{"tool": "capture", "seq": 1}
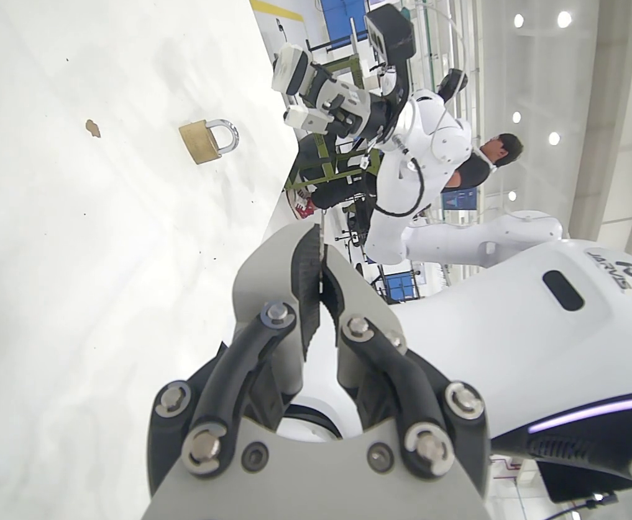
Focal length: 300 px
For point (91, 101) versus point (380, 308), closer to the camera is point (380, 308).
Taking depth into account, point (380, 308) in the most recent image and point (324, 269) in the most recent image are 0.028 m apart.
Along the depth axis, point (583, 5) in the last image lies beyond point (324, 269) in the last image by 2.761 m.
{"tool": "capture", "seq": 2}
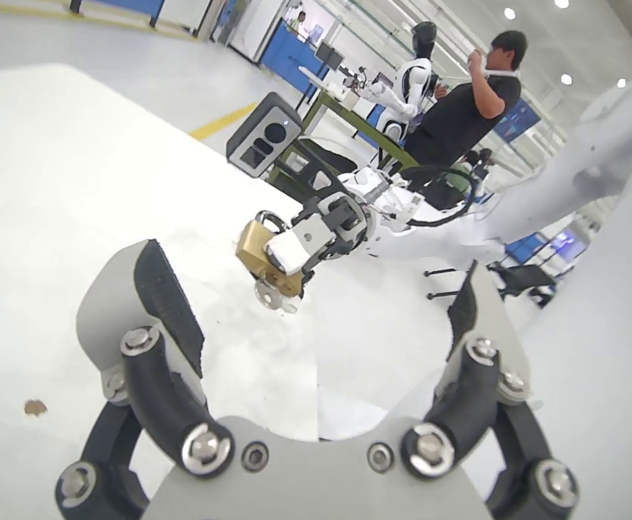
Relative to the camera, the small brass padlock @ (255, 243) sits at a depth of 0.171 m.
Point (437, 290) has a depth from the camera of 2.895 m.
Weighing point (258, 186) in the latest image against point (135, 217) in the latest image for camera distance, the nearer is point (135, 217) in the latest image.
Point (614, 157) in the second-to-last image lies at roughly 3.013 m from the camera.
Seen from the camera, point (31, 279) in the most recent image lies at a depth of 0.260 m.
